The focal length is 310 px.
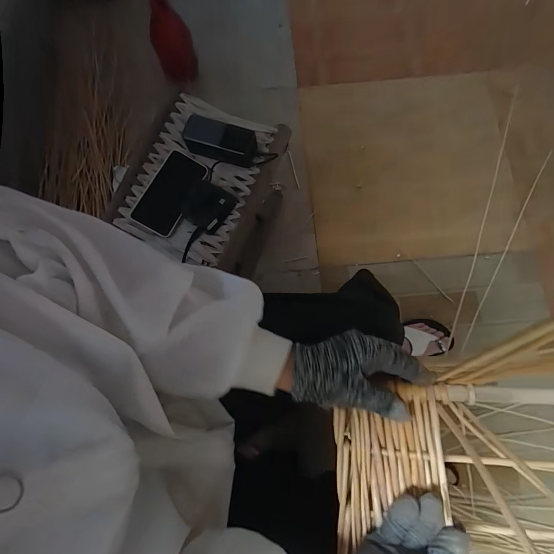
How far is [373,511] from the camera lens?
314 mm

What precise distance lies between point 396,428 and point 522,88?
1159 millimetres

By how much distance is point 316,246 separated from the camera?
2.921 ft

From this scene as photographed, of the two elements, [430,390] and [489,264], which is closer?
[430,390]

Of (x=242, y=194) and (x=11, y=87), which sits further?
(x=11, y=87)

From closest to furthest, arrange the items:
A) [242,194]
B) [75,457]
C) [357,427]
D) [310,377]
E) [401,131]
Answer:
1. [75,457]
2. [310,377]
3. [357,427]
4. [242,194]
5. [401,131]

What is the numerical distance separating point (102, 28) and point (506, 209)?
1.330m

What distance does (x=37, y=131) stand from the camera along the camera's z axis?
935 mm

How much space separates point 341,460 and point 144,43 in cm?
117.3

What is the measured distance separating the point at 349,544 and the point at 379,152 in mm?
1037

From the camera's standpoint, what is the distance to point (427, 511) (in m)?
0.277

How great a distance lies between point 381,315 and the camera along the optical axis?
0.418m

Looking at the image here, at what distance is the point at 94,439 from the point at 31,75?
1.193 m

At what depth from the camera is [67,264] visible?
256 mm

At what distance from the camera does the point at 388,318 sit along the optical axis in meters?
0.419

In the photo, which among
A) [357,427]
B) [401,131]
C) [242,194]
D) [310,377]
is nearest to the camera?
[310,377]

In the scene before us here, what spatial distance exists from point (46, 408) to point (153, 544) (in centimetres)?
14.0

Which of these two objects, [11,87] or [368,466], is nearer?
[368,466]

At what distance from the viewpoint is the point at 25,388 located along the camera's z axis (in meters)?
0.194

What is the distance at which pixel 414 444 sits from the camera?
317mm

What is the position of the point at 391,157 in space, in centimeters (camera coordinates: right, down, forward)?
(39.3, -41.0, 105.4)

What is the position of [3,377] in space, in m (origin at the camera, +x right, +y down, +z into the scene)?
(-0.161, 0.059, 0.183)

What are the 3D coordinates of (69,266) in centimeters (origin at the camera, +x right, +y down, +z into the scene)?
(-17.2, -0.9, 25.7)
